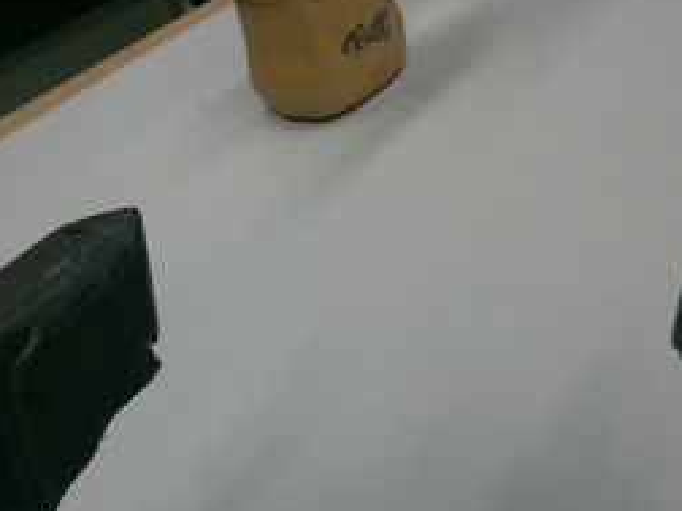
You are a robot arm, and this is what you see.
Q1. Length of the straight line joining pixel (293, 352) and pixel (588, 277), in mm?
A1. 96 mm

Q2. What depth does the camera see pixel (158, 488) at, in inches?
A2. Somewhere near 6.5 in.

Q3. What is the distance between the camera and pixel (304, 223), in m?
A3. 0.239 m or so.

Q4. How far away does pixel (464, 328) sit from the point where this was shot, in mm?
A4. It's roughly 179 mm from the lens.

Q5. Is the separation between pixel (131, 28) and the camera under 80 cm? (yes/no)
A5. No

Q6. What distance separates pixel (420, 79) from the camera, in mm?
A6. About 306 mm from the camera.

